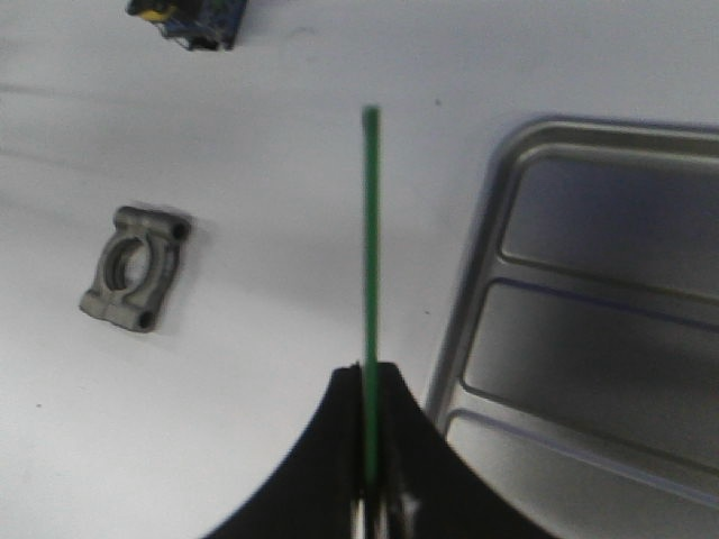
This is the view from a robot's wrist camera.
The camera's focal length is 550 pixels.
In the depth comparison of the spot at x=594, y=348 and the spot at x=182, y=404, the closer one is the spot at x=594, y=348.
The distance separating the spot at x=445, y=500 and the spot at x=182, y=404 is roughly 7.2 in.
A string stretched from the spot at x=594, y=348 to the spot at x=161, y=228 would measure 7.0 in.
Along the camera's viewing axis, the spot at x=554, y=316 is 6.8 in out.
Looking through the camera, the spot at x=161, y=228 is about 9.5 in away.
